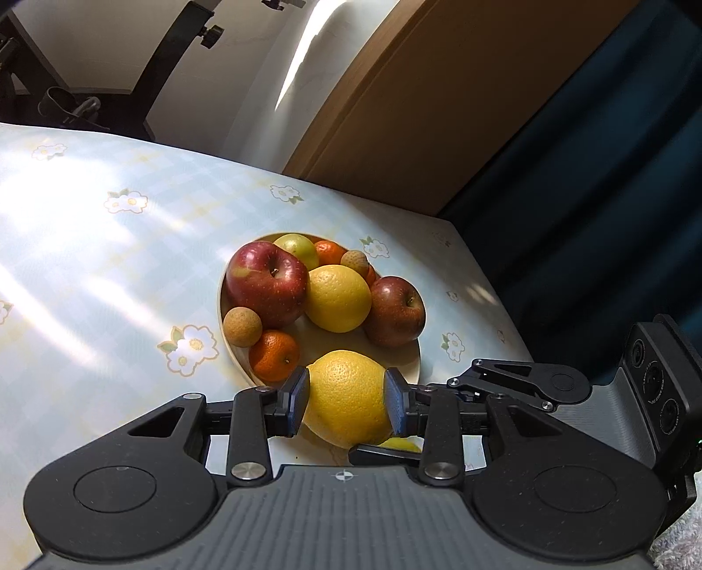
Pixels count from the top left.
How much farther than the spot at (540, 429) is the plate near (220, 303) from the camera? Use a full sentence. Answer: Depth-wise, the plate near (220, 303) exceeds the spot at (540, 429) by 0.156 metres.
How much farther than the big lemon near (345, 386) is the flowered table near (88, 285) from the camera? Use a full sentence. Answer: Depth-wise, the flowered table near (88, 285) exceeds the big lemon near (345, 386) by 0.039 metres.
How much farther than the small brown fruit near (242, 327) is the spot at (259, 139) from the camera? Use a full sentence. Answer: Depth-wise, the spot at (259, 139) exceeds the small brown fruit near (242, 327) by 0.481 metres.
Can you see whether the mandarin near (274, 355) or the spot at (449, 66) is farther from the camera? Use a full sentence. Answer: From the camera's viewpoint, the farther of the mandarin near (274, 355) and the spot at (449, 66) is the spot at (449, 66).
